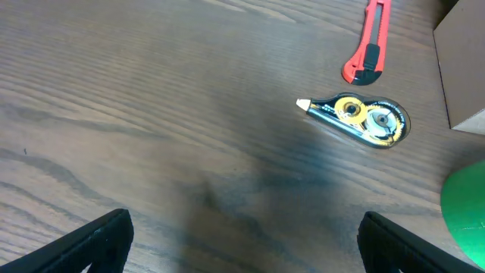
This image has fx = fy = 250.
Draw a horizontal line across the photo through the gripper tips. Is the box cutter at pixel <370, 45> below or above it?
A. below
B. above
B.

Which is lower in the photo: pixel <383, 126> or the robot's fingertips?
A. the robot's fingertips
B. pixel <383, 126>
A.

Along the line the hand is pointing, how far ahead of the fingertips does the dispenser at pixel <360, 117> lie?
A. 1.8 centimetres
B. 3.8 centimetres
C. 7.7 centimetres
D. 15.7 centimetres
D.

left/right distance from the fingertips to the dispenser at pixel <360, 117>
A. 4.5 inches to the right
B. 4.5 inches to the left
A.

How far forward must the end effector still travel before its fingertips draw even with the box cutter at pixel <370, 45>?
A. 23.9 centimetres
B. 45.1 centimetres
A.

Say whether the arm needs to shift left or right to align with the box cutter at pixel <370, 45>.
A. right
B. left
A.

